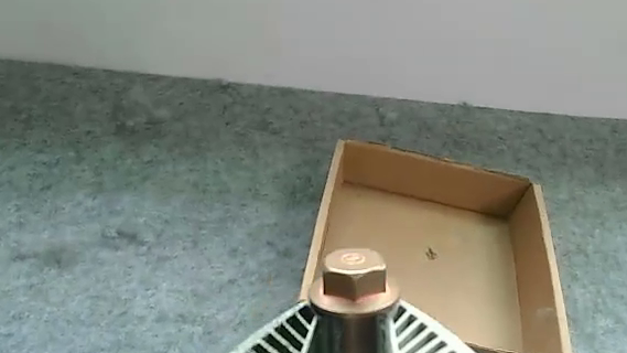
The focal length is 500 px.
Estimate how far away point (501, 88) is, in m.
0.510
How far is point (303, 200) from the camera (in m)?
0.380
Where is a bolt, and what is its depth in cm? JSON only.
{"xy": [353, 274], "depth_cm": 11.0}
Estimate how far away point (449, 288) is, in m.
0.341
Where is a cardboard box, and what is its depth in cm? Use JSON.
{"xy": [441, 267], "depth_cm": 35.3}
